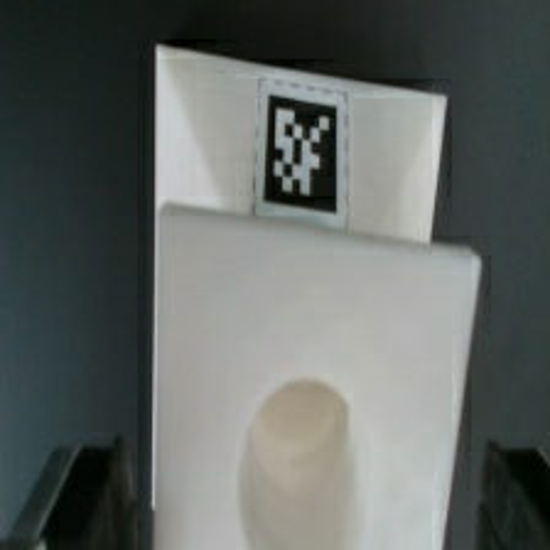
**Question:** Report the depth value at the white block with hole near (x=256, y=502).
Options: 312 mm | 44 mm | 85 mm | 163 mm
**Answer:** 85 mm

